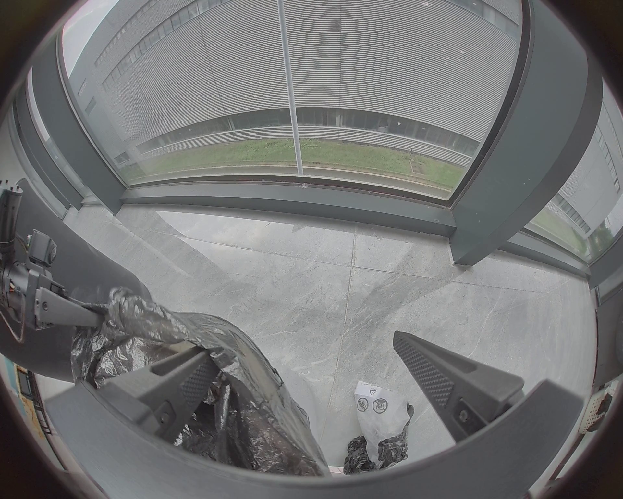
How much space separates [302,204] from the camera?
385 millimetres

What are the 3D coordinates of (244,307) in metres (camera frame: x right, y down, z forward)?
(-0.134, 0.115, 0.315)

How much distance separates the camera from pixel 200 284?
344 mm

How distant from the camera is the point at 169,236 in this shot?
42.1 cm

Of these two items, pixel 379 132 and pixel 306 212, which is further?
pixel 306 212

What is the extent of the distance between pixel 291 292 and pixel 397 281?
21.5 cm

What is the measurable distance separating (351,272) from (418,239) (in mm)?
188

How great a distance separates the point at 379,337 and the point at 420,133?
1.336 feet

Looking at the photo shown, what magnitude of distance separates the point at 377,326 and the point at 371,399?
0.409ft

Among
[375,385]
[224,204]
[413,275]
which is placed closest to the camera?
[375,385]

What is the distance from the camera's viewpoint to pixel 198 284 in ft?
1.13

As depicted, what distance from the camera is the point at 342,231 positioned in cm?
38.3

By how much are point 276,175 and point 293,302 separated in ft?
1.06

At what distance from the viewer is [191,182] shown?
477 mm

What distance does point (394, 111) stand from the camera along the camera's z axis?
24.3cm

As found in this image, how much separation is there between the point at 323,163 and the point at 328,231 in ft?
0.55

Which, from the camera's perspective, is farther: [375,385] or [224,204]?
[224,204]

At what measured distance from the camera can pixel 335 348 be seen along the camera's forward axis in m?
0.27

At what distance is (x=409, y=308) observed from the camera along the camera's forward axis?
0.29 m

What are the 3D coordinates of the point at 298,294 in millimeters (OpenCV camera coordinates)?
(-24, 86, 321)

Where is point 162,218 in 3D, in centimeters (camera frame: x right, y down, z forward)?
(-52.0, -11.2, 46.4)

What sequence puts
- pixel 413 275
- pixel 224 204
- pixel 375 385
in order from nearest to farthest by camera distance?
pixel 375 385 < pixel 413 275 < pixel 224 204
